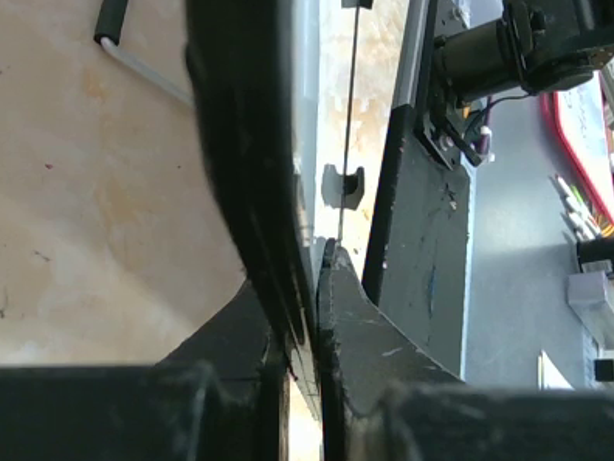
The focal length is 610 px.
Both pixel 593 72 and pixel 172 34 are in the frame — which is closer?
pixel 172 34

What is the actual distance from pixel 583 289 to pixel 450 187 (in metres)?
0.333

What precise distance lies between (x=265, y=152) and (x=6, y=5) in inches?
7.98

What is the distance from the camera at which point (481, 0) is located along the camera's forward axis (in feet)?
2.300

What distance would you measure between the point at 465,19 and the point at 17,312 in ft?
1.838

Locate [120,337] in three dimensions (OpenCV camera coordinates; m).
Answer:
(-0.071, 0.040, 0.231)

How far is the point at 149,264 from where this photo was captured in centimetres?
24.8

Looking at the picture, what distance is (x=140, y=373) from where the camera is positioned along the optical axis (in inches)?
1.39

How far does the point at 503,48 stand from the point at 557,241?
1.166ft

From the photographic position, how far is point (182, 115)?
0.275m

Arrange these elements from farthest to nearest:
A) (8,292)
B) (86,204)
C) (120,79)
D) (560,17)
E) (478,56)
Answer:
(478,56) > (560,17) > (120,79) > (86,204) > (8,292)

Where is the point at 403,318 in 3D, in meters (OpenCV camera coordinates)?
(0.065, 0.058, 0.411)

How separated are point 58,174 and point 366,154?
24.1cm

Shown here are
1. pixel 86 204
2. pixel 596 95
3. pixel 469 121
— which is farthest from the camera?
pixel 596 95

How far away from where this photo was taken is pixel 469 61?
1.665ft

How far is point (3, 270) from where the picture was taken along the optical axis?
7.82 inches

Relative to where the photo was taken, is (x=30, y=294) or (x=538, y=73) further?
(x=538, y=73)

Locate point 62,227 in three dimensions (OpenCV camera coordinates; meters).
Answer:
(-0.089, -0.001, 0.218)

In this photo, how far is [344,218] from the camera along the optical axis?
0.378m

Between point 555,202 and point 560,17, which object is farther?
point 555,202

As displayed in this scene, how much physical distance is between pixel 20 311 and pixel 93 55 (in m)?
0.106

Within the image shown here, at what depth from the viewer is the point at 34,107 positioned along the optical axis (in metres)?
0.215

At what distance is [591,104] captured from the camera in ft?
3.293
